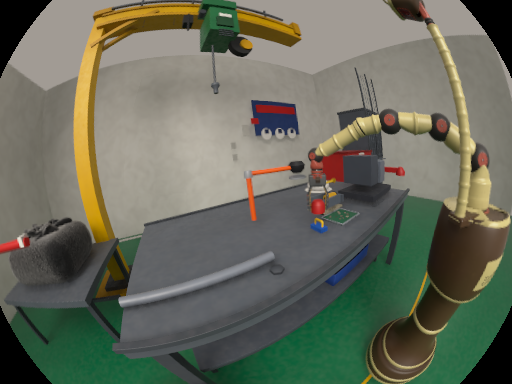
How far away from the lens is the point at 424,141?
8.530 ft

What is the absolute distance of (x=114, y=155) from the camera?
9.047 feet

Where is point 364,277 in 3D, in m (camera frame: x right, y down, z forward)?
(1.167, 0.919, 1.390)

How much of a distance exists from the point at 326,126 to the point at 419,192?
384.2 centimetres

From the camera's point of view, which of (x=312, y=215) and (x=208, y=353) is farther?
(x=312, y=215)

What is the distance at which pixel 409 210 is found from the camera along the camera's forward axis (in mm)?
2530

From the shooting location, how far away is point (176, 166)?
353.2 centimetres

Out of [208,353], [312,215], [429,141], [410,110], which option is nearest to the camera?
[208,353]

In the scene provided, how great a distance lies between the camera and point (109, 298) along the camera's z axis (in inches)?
39.43

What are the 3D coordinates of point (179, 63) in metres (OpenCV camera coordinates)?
(-1.918, -3.222, 3.062)

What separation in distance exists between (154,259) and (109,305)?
1575mm

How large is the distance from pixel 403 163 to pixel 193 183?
5.537 meters

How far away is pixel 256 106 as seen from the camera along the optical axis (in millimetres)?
4065

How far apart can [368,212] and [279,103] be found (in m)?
4.370

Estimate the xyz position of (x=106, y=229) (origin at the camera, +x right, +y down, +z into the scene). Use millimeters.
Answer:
(-1780, 447, 1417)

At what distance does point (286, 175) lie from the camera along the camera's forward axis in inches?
199.83

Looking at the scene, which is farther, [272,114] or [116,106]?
[272,114]

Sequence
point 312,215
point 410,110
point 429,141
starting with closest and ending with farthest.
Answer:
1. point 312,215
2. point 429,141
3. point 410,110

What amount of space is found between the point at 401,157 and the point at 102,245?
20.550ft

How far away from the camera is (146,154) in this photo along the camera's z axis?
3.146m

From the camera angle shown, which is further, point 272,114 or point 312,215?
point 272,114

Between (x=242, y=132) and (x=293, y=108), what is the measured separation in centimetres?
186.4

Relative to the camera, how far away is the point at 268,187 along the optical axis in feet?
15.795
